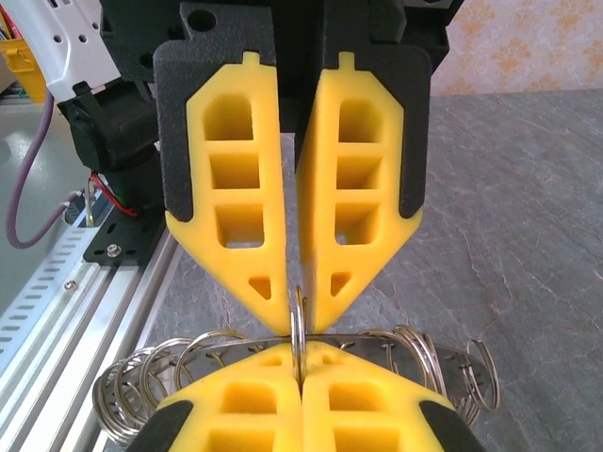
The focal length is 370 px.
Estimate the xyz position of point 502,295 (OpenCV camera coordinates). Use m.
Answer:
(0.168, 0.062, 0.312)

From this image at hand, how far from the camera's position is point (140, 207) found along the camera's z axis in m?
0.409

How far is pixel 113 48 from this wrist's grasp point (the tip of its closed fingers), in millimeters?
100

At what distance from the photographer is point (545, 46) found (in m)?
0.589

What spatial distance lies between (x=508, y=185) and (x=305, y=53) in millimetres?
387

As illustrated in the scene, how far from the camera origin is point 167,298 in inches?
13.36

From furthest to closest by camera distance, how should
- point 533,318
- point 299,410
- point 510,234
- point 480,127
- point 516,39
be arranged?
1. point 516,39
2. point 480,127
3. point 510,234
4. point 533,318
5. point 299,410

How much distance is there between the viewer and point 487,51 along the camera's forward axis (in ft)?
1.965

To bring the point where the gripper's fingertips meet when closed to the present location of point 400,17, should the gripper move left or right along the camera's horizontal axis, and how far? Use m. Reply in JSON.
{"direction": "right", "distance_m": 0.022}

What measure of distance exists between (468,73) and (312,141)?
0.646m

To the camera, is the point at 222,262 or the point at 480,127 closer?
the point at 222,262

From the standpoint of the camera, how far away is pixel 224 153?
8.1 cm

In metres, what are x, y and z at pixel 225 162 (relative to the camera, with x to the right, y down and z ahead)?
(-0.018, -0.014, 0.083)

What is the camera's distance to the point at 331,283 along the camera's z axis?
90mm

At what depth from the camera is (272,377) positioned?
0.236 feet

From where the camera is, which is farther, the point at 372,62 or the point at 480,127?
the point at 480,127

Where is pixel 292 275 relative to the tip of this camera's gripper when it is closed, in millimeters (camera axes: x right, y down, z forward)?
(-12, 14, 253)

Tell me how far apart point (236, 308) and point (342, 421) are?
27.8 cm

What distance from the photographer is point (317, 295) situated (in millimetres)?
87

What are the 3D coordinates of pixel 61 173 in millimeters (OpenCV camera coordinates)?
(-342, -69, 512)

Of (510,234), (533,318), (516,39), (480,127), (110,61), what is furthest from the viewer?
(516,39)

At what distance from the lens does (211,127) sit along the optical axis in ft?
0.276

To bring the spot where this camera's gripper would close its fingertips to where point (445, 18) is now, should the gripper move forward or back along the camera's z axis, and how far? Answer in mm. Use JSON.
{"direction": "forward", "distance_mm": 20}

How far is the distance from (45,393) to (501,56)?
73.9 centimetres

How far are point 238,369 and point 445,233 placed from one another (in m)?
0.333

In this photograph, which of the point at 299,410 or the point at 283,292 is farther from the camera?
the point at 283,292

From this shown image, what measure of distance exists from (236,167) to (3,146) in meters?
0.687
